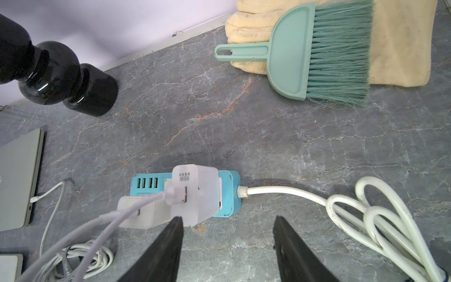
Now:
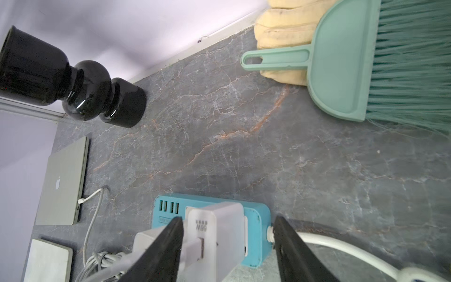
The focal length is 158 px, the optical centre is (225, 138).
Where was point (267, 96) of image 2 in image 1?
[236, 83]
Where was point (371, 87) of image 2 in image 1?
[309, 75]
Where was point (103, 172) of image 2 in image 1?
[64, 165]
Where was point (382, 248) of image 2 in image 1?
[318, 187]
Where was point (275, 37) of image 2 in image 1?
[242, 34]
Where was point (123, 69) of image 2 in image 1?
[92, 57]
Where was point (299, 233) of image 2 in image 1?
[263, 187]
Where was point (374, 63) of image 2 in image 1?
[311, 58]
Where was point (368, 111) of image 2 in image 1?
[307, 92]
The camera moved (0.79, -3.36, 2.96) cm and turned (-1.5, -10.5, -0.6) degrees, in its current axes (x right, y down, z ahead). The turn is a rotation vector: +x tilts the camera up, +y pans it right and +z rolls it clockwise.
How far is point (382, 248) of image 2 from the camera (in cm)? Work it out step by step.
Match in image 1: (318, 187)
Lens distortion: small, but non-square pixels can throw off triangulation
Depth by eye: about 12.7 cm
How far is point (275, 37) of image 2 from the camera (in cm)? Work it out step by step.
Match in image 1: (242, 34)
Lens distortion: small, but non-square pixels can throw off triangulation
Depth by eye: about 19.2 cm
